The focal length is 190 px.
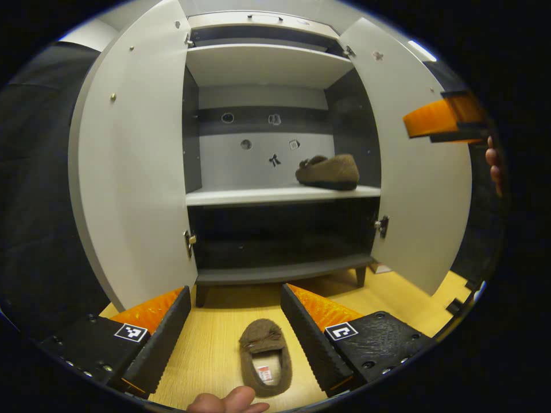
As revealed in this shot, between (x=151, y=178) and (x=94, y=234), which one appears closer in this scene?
(x=94, y=234)

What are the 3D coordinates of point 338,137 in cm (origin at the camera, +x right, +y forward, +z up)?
(24.2, 60.1, 28.1)

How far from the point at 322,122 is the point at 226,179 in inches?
17.43

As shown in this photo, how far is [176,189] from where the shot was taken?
29.1 cm

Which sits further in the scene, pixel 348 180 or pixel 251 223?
pixel 251 223

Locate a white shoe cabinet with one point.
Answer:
(270, 63)

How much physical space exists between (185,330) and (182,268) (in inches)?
8.63

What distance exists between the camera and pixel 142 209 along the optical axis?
178 mm

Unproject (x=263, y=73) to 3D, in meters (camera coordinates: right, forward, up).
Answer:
(-0.011, 0.474, 0.521)

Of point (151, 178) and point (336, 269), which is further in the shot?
point (336, 269)

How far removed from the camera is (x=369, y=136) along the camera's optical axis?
0.439 metres

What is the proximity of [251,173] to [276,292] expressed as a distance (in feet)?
1.463

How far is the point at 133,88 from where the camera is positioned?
0.121 meters

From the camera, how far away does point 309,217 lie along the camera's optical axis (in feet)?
2.212

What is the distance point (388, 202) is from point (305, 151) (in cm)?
36.0

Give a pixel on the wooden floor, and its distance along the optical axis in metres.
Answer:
(212, 344), 0.280 metres

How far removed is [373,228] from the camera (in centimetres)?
45.2

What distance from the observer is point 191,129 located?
44.6cm

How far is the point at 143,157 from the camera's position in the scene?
0.178 metres
